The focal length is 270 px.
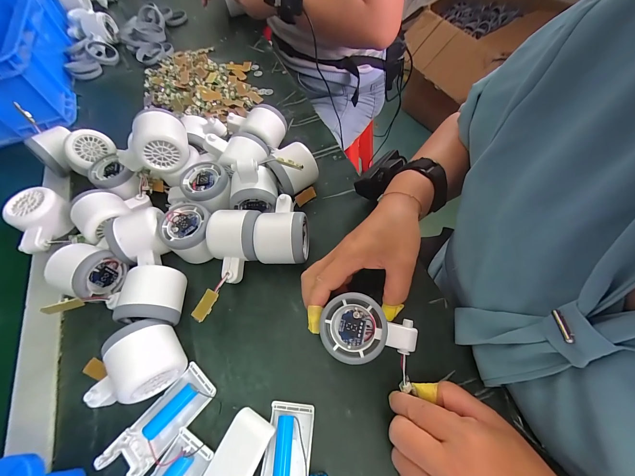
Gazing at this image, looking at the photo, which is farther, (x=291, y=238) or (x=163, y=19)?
(x=163, y=19)

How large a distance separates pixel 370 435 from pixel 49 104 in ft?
2.172

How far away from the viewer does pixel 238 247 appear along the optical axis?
11.80 inches

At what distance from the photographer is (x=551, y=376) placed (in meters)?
0.199

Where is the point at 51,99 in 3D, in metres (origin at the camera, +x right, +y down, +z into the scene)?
(-0.443, -0.231, 0.447)

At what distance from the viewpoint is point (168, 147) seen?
0.313m

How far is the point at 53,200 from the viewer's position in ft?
1.119

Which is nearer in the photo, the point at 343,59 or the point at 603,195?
the point at 603,195

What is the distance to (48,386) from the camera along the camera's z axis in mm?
273

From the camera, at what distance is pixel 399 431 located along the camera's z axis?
20.1cm

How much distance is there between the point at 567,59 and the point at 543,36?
75 mm

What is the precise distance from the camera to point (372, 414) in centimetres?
24.8

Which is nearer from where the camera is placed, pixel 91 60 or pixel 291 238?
pixel 291 238

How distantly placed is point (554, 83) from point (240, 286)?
34.2 centimetres

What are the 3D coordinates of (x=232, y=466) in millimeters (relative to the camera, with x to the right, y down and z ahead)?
(-71, 191, 225)

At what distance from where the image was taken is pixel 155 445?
0.242 meters

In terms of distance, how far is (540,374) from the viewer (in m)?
0.205

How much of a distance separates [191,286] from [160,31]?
641 mm

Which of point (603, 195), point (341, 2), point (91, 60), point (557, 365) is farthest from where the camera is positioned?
point (91, 60)

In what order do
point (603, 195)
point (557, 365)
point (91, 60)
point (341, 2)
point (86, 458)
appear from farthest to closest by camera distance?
point (91, 60) → point (341, 2) → point (86, 458) → point (557, 365) → point (603, 195)

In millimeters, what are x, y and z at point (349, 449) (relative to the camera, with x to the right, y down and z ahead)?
(29, 189, 239)

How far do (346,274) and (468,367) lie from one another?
0.497ft

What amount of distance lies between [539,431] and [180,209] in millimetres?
402
